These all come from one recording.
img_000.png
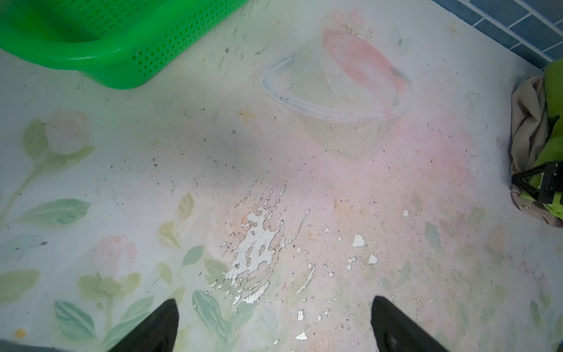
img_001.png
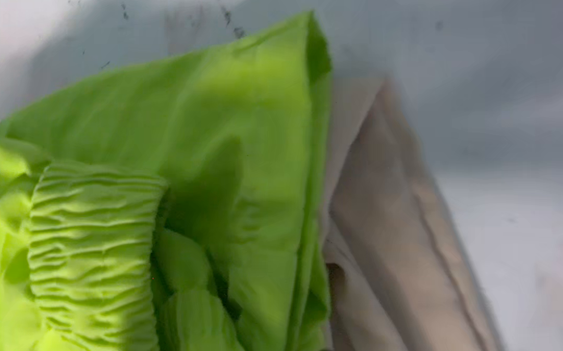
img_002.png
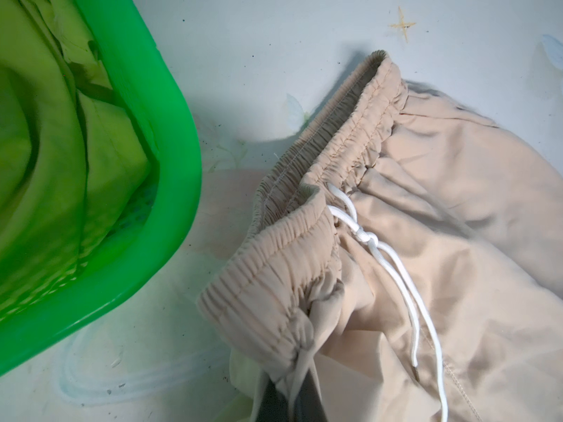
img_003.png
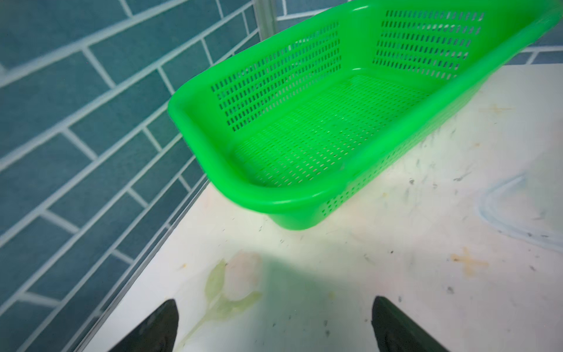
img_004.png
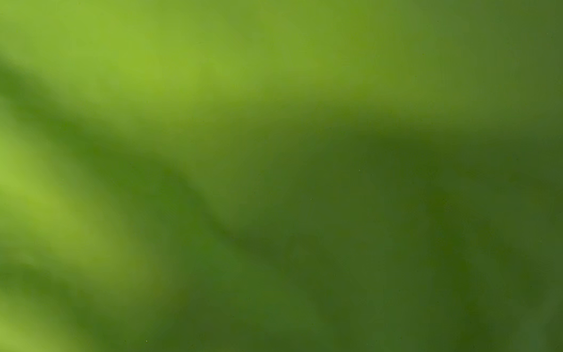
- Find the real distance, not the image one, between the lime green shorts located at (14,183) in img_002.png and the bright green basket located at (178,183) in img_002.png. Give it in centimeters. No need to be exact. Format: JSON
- {"answer_cm": 11}
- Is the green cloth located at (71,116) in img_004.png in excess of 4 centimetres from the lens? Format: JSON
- {"answer": true}
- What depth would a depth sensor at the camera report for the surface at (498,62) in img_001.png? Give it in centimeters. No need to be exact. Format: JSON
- {"answer_cm": 13}
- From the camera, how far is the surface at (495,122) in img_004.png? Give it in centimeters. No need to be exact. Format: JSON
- {"answer_cm": 9}
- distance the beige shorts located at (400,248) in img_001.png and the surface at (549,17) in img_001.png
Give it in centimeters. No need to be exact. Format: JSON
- {"answer_cm": 8}
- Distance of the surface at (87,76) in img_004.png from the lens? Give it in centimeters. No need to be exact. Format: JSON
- {"answer_cm": 7}
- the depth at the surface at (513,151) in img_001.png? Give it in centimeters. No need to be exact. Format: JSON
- {"answer_cm": 13}
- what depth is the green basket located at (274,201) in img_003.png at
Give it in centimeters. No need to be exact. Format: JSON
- {"answer_cm": 11}
